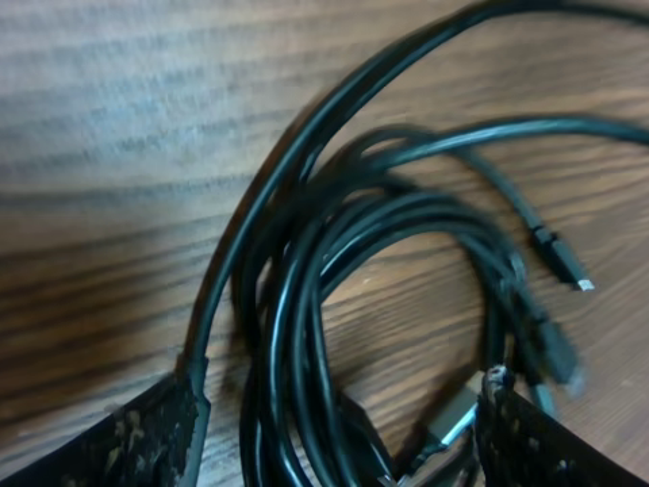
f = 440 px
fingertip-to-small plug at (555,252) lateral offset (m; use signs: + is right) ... 0.086
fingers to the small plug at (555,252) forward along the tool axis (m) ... 0.086
